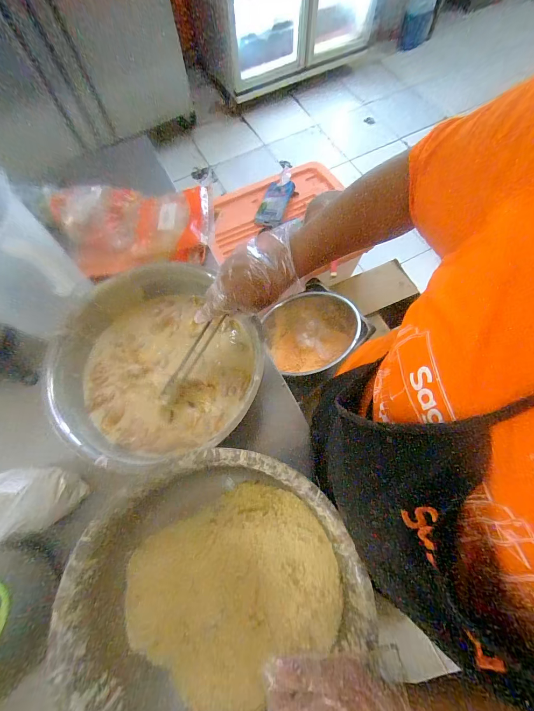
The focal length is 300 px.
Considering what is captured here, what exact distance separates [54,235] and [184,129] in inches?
68.68

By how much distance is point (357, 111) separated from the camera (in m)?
1.843

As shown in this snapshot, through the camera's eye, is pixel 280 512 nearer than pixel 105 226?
Yes

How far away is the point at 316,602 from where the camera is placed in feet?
1.421

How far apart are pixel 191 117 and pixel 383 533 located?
91.94 inches

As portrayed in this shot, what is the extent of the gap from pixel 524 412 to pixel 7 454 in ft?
3.092

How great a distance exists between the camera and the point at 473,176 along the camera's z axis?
1.037 feet

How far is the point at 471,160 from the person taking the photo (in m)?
0.308

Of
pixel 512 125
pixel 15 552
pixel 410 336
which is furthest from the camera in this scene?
pixel 15 552

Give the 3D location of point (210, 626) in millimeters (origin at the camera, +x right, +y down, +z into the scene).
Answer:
(-86, 411, 459)

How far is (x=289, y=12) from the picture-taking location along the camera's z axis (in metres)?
1.857

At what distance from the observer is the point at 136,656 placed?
422mm

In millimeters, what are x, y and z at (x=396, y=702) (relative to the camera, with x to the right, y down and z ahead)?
(125, 336, 293)

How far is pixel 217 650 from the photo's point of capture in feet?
1.455

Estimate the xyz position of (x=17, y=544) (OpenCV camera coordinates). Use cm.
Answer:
(-37.8, 28.6, 45.9)

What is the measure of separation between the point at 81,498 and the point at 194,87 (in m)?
2.083

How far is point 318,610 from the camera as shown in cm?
42.9

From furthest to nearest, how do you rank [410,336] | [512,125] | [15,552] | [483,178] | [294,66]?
1. [294,66]
2. [15,552]
3. [483,178]
4. [512,125]
5. [410,336]

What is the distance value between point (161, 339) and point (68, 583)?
0.374 metres

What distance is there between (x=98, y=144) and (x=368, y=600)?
232.2 centimetres

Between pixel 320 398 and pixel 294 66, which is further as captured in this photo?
pixel 294 66

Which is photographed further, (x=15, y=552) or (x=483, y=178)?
(x=15, y=552)

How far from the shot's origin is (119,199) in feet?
2.303
